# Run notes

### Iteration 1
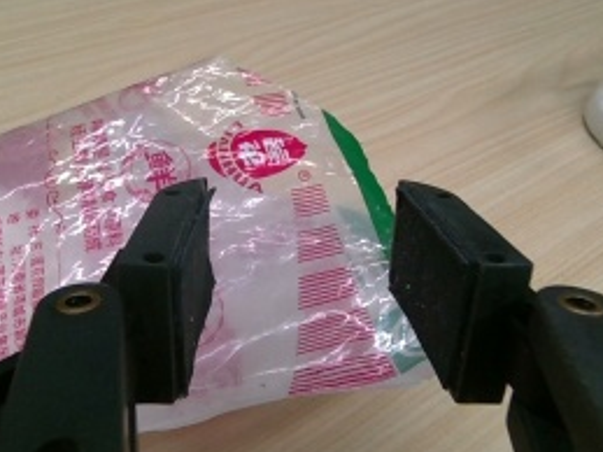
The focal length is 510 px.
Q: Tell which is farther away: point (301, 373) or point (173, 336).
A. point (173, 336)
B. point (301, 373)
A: B

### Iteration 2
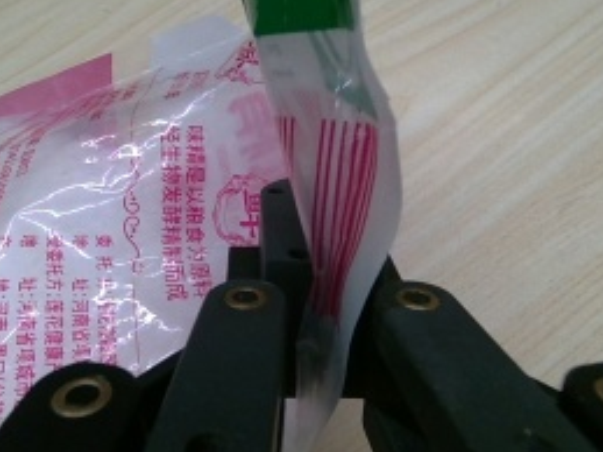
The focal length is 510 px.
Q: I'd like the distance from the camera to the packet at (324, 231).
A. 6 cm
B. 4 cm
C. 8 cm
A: C
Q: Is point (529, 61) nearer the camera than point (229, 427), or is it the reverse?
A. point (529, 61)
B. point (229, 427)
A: B
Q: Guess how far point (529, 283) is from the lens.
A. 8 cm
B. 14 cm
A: B
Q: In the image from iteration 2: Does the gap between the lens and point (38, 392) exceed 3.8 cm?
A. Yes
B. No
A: A
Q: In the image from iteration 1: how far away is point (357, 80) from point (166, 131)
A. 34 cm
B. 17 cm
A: B
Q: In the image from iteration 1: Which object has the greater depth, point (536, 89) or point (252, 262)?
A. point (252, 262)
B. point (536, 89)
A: B
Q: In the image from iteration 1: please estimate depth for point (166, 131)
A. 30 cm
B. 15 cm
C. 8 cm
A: B
